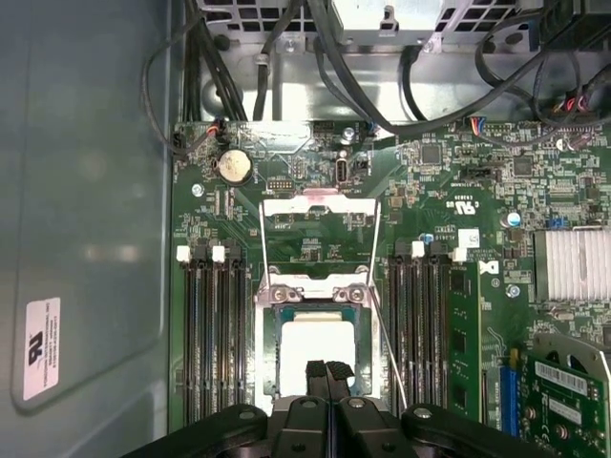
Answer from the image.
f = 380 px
Compared to the cpu near (311, 342), how much farther from the lens is the surface at (485, 51) (inches)? Format: JSON

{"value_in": 1.4}

Give me the depth of the surface at (546, 169). [inches] Format: JSON

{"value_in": 9.3}

Depth estimate for the wall sticker near (39, 348), please. [inches] Format: JSON

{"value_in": 4.8}

Work out how far the surface at (226, 309) is from the camera's viewpoint. [inches] Format: JSON

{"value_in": 9.1}

the depth at the surface at (206, 189) (inches)? Format: JSON

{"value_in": 9.3}

Give me the range from the camera to the surface at (399, 395). [inches] Format: JSON

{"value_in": 8.9}

